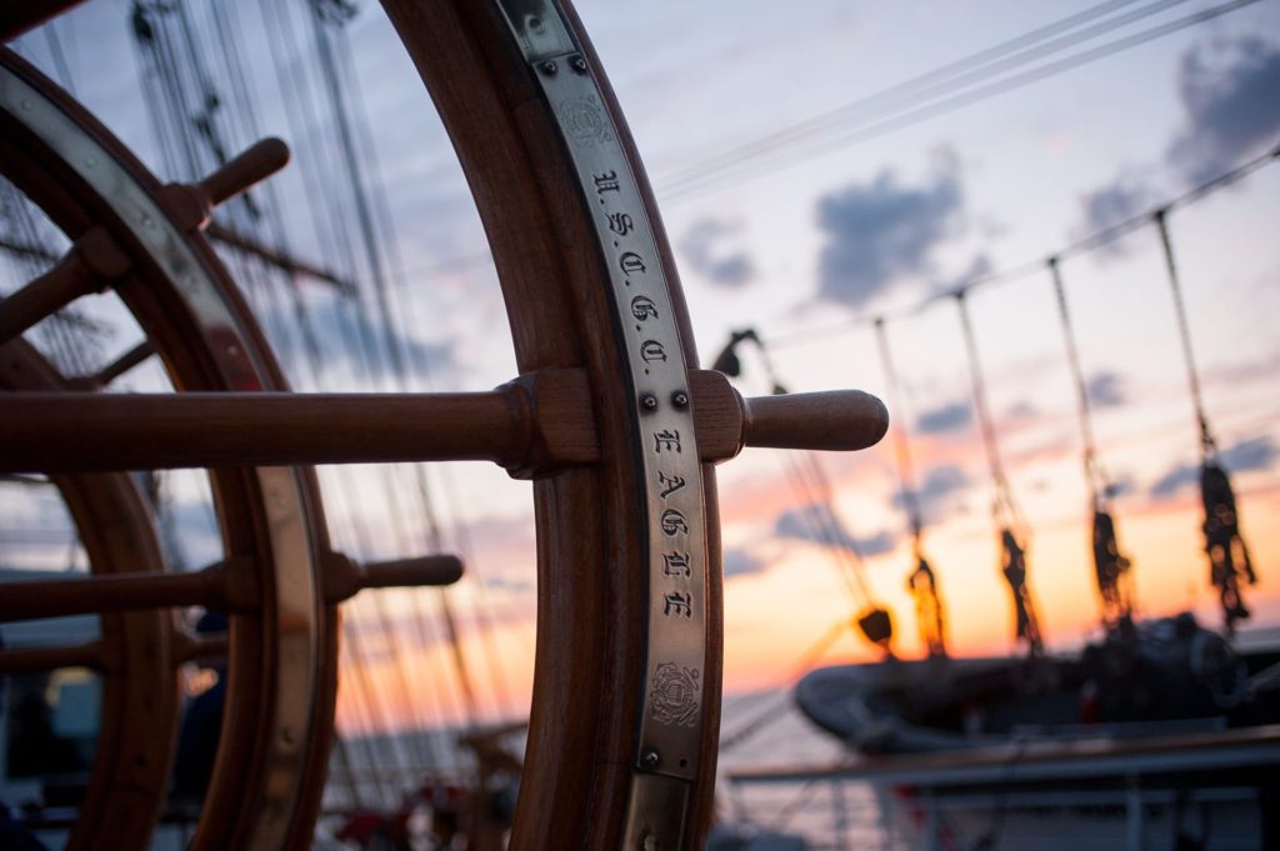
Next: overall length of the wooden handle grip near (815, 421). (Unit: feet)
0.4 ft
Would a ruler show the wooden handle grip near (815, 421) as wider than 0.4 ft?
No
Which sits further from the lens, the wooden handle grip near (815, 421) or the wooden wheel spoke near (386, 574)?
The wooden wheel spoke
